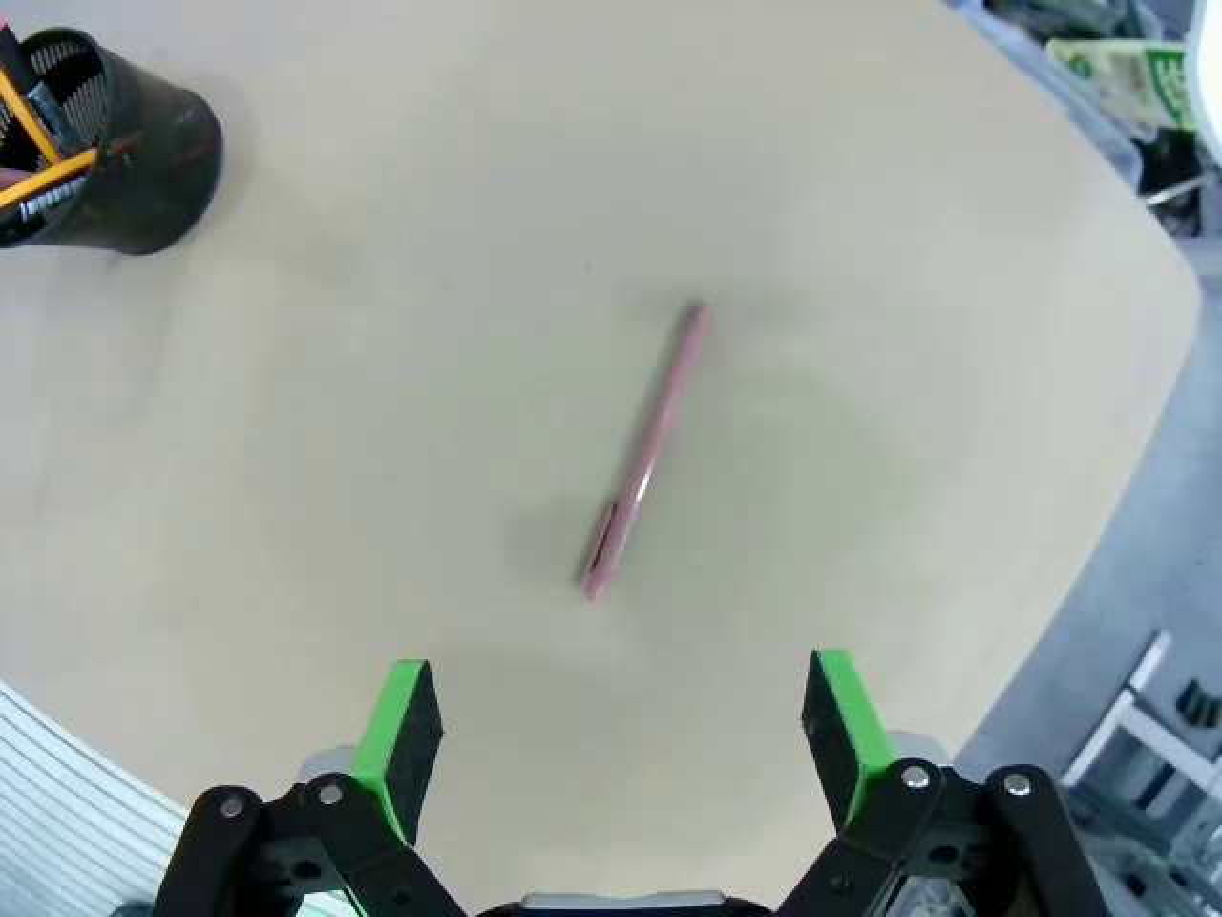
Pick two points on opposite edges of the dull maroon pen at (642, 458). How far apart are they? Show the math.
Real size ≈ 13.9 cm
Edge pixels: (588, 595), (704, 304)
Apparent size = √((704 − 588)² + (595 − 304)²) = 313 px
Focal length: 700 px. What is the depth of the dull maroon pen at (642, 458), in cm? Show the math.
Distance = focal length × real size / apparent size = 700 × 13.9 / 313 = 31.1 cm
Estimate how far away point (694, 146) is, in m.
0.277
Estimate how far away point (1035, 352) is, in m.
0.315
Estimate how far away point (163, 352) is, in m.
0.273
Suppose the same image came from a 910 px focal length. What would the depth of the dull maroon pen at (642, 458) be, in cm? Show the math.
Distance = focal length × real size / apparent size = 910 × 13.9 / 313 = 40.4 cm
